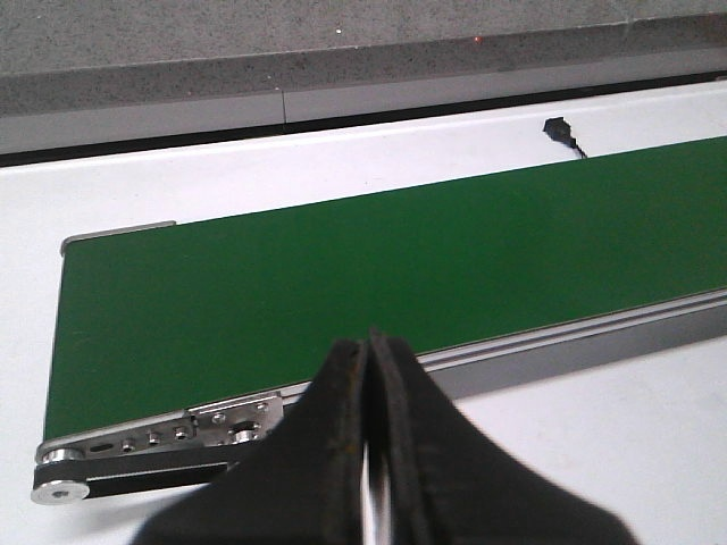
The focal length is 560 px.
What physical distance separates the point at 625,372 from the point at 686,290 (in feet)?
0.254

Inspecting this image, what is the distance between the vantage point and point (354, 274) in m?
0.385

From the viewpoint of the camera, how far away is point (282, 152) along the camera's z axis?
0.575 metres

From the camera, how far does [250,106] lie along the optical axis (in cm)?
56.5

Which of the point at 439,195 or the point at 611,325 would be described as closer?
the point at 611,325

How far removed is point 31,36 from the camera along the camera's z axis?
1.734 feet

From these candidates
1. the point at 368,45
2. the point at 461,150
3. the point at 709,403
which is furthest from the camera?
the point at 461,150

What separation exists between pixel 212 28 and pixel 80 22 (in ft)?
0.427

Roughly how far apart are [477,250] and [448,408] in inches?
12.75

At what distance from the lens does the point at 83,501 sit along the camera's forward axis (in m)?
0.345

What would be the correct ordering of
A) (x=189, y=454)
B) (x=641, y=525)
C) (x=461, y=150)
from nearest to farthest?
(x=189, y=454) < (x=641, y=525) < (x=461, y=150)

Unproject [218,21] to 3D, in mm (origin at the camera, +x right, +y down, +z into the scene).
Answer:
(-145, -226, 558)

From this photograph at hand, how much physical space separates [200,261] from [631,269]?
0.300 metres

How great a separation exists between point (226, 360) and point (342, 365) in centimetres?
25.3

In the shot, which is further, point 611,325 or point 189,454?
point 611,325

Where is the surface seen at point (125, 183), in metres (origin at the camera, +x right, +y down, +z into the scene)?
(-0.229, -0.062, 0.538)

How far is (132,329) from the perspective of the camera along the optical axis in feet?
1.147

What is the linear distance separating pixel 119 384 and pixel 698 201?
43.5 cm

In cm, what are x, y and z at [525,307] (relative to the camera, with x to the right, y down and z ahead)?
(10.6, 3.9, 36.9)

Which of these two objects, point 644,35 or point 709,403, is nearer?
point 709,403

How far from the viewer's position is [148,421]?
30.8cm

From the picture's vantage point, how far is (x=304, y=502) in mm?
60

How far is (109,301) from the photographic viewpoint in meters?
0.363
